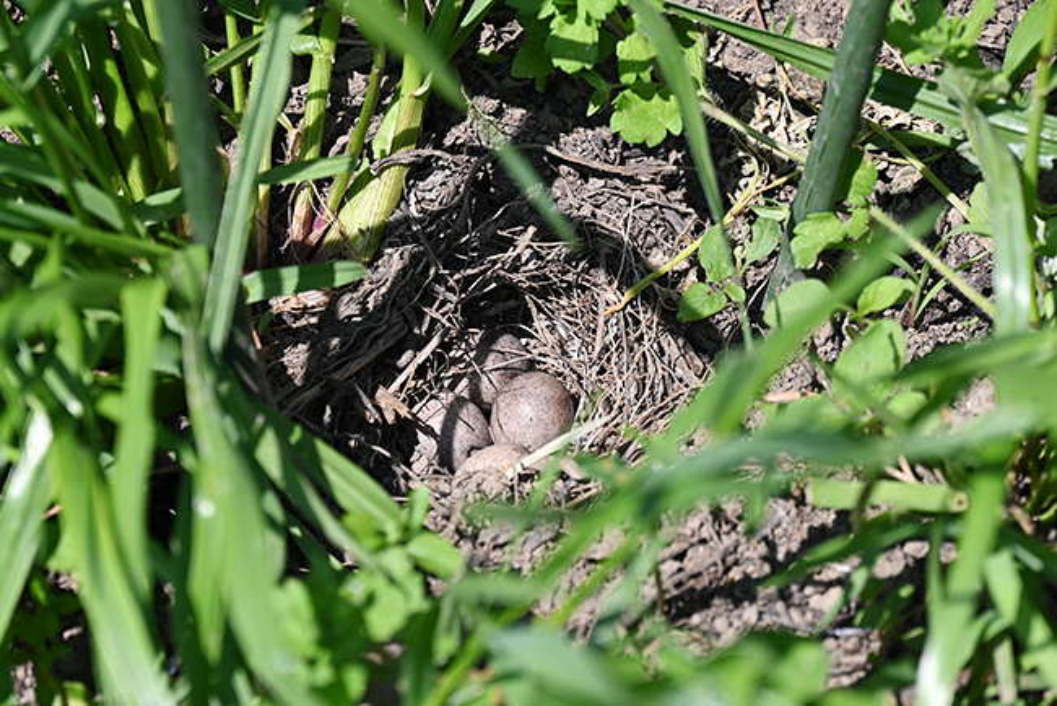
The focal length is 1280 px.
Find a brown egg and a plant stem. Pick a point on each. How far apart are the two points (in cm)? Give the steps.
Brown egg: pixel (530, 412), depth ≈ 33.6 cm
Plant stem: pixel (381, 186), depth ≈ 31.7 cm
Difference in the image plane ≈ 6.8 cm
Depth difference = 33.6 - 31.7 = 1.9 cm
Straight-line distance = √(difference in the image plane² + depth difference²) = √(6.8² + 1.9²) = 7.1 cm
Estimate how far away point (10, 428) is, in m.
0.22
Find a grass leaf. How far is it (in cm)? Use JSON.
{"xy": [300, 278], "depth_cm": 25.8}
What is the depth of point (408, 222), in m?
0.32
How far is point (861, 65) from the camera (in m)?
0.26
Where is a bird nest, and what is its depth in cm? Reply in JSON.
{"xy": [511, 293], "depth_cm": 35.0}
